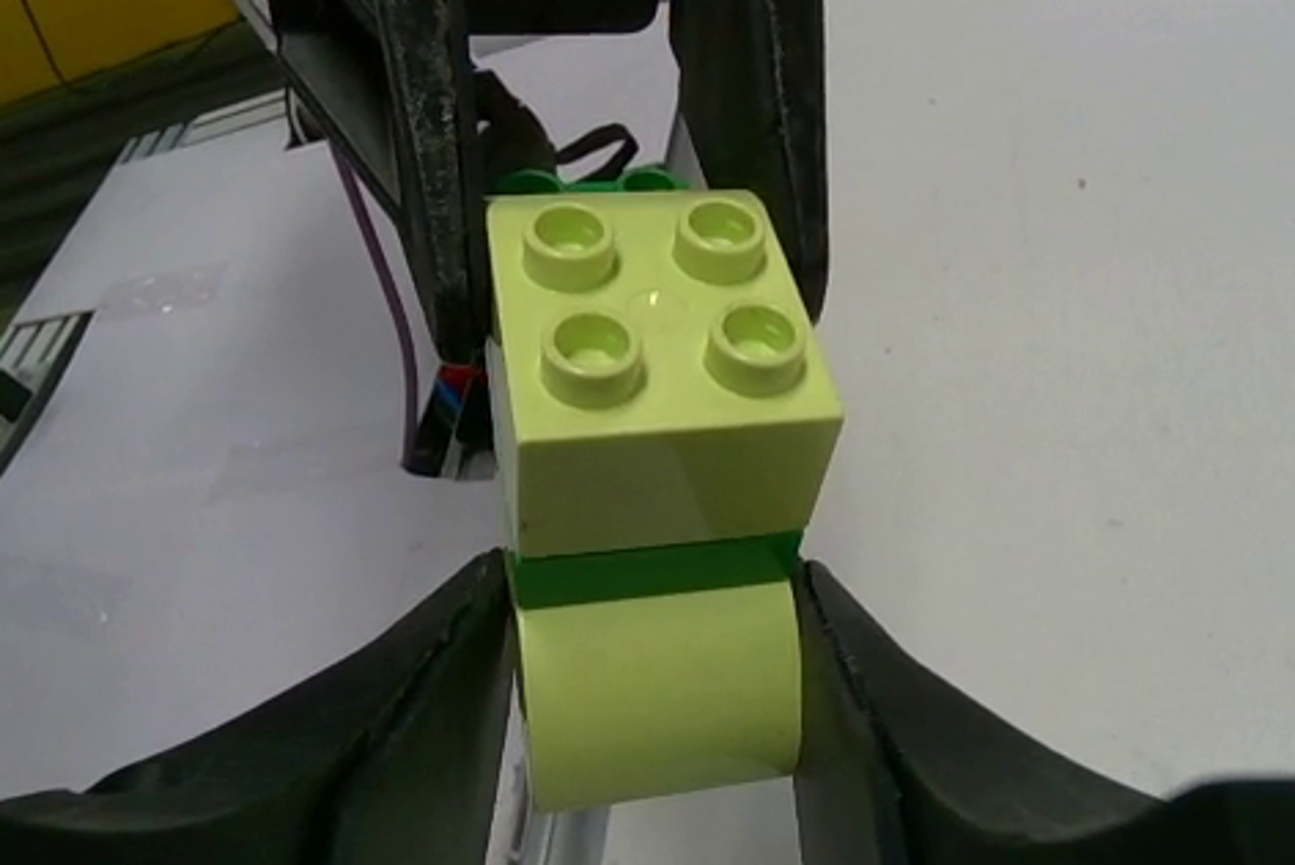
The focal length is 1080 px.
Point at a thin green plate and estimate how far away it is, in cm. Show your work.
Position in the image: (648, 572)
Opposite edges: (513, 583), (797, 558)
Size in the image = √((797 - 513)² + (583 - 558)²) = 285 px
Real size ≈ 3.2 cm
Distance = focal length · real size / size in the image = 1080 · 3.2 / 285 = 12.1 cm
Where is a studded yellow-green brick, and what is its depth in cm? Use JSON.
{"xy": [659, 374], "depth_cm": 10.2}
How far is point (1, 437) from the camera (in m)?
0.780
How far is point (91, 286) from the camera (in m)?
0.889
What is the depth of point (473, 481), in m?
0.568
